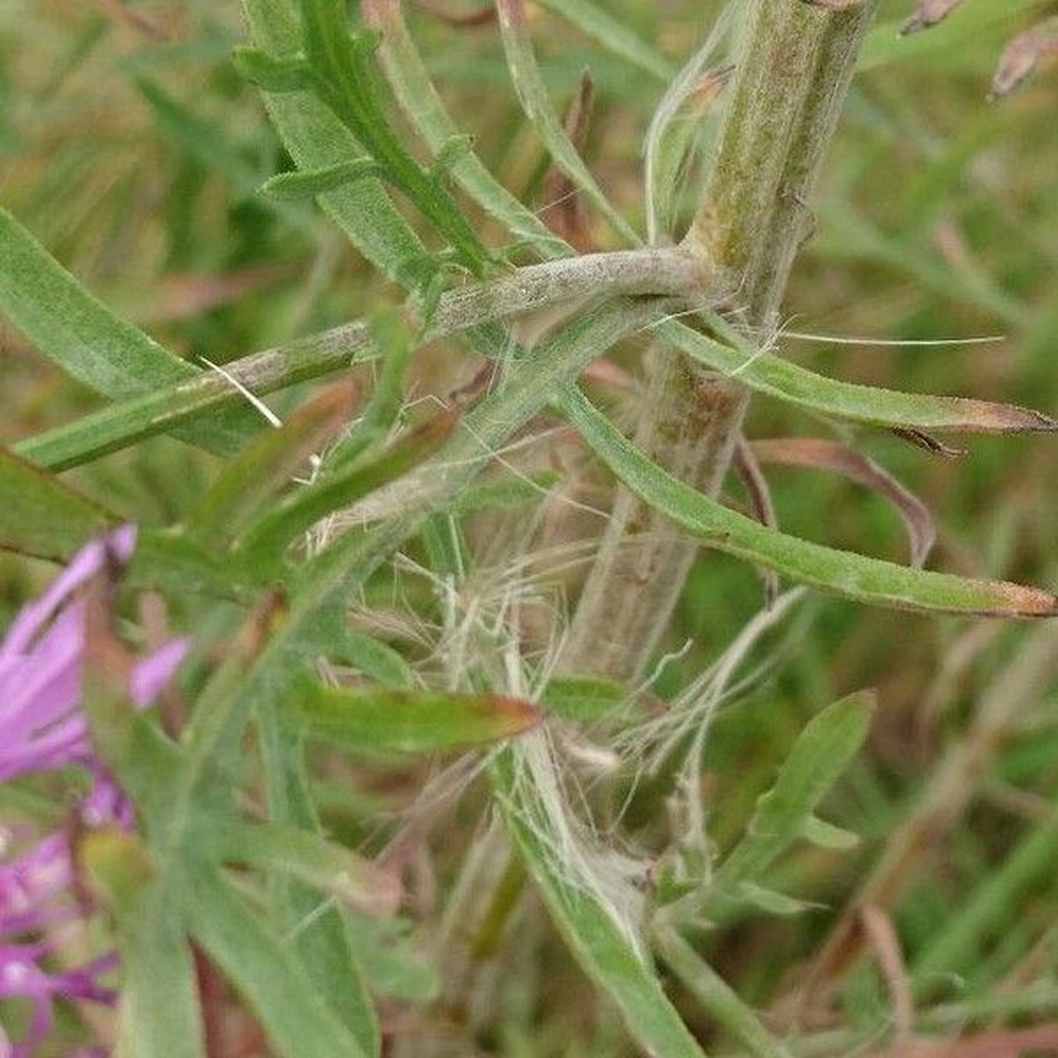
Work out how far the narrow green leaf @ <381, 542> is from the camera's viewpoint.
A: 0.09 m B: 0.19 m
B: 0.19 m
